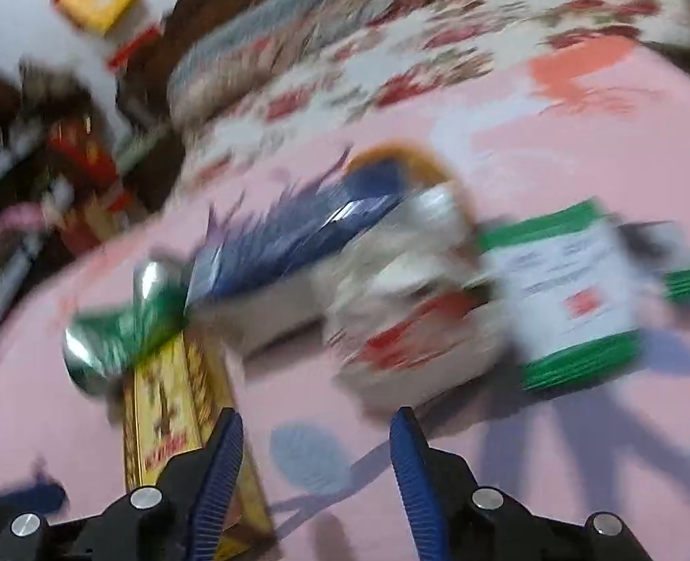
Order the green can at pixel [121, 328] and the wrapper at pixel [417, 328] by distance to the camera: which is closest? The wrapper
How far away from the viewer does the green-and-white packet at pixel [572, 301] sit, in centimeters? 15 centimeters
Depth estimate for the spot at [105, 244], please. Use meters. 1.54 meters
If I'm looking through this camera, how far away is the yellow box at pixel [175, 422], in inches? 7 inches
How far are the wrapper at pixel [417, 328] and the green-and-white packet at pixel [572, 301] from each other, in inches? 3 inches
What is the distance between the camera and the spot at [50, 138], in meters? 1.60 meters
